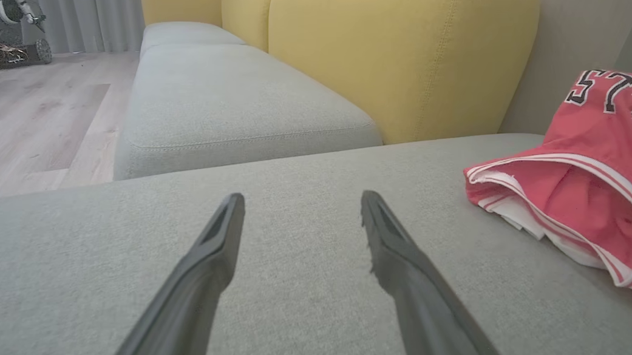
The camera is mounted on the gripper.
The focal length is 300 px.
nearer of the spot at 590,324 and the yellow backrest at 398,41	the spot at 590,324
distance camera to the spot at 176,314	6.0 centimetres
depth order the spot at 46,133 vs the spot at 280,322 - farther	the spot at 46,133
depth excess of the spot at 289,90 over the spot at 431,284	69.1 centimetres
